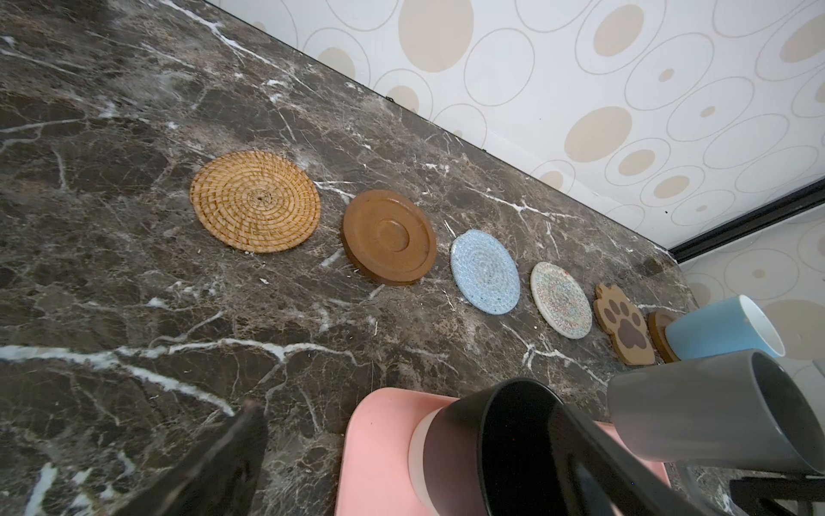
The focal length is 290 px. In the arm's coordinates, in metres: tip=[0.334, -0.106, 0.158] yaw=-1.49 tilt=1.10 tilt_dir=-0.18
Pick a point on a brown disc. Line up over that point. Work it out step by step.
Brown disc: at (391, 250)
Going straight down, the gripper lands at: (311, 446)
Gap right in the picture ≈ 0.053 m
Gap up in the picture ≈ 0.167 m
Picture right, in the arm's axes = (cos(yaw), sin(yaw)) = (cos(-1.49), sin(-1.49)) = (0.081, -0.997)
Picture up, in the arm's axes = (-sin(yaw), cos(yaw)) = (0.997, 0.081)
Move = gap right × picture right + gap up × picture up = 0.053 × (0.081, -0.997) + 0.167 × (0.997, 0.081) = (0.171, -0.039) m
Goal = tip + move = (0.334, -0.106) + (0.171, -0.039) = (0.505, -0.145) m
Distance to move = √(0.171² + (-0.039)²) = 0.175 m
Lined up before moving (within 0.02 m)? 0.175 ≥ 0.02, so no
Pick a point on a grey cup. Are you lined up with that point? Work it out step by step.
Grey cup: at (723, 411)
Going straight down, the gripper lands at: (311, 446)
Gap right in the picture ≈ 0.274 m
Gap up in the picture ≈ 0.017 m
Picture right, in the arm's axes = (cos(yaw), sin(yaw)) = (cos(-1.49), sin(-1.49)) = (0.081, -0.997)
Picture up, in the arm's axes = (-sin(yaw), cos(yaw)) = (0.997, 0.081)
Move = gap right × picture right + gap up × picture up = 0.274 × (0.081, -0.997) + 0.017 × (0.997, 0.081) = (0.039, -0.272) m
Goal = tip + move = (0.334, -0.106) + (0.039, -0.272) = (0.373, -0.378) m
Distance to move = √(0.039² + (-0.272)²) = 0.275 m
Lined up (within 0.02 m)? 0.275 ≥ 0.02, so no
